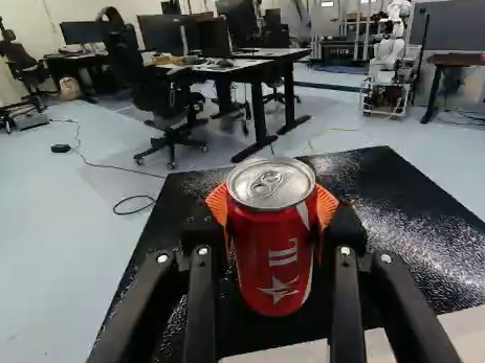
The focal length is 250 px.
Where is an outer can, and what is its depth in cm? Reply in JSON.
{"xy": [270, 191], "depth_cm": 15.0}
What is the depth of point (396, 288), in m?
0.11
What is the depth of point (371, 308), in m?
0.25
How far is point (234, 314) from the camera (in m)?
0.26
